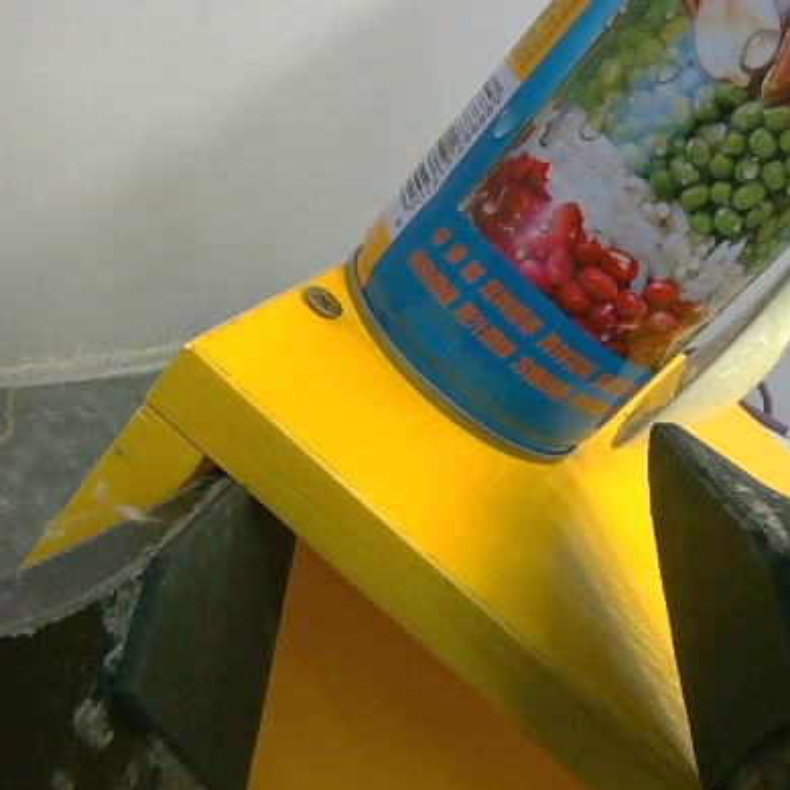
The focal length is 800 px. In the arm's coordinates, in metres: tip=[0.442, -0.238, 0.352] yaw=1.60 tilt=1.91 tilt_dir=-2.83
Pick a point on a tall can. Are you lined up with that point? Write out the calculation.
Tall can: at (715, 120)
Where the gripper would land if lowered vertically: (471, 442)
Offset right in the image ≈ -0.007 m, ignoring height (the point only appears right of the landing spot because of the viewpoint)
Offset up in the image ≈ -0.005 m, ignoring height (the point only appears above the landing spot because of the viewpoint)
Image right, in the arm's axes = (cos(yaw), sin(yaw)) = (cos(1.60), sin(1.60)) = (-0.029, 1.000)
Image up, in the arm's axes = (-sin(yaw), cos(yaw)) = (-1.000, -0.029)
Move = offset right * image right + offset up * image up = -0.007 * (-0.029, 1.000) + (-0.005) * (-1.000, -0.029) = (0.005, -0.007) m
New position = tip + move = (0.442, -0.238) + (0.005, -0.007) = (0.447, -0.245) m
Distance to move = sqrt(0.005^2 + (-0.007)^2) = 0.009 m
Lined up (within 0.02 m)? 0.009 < 0.02, so yes
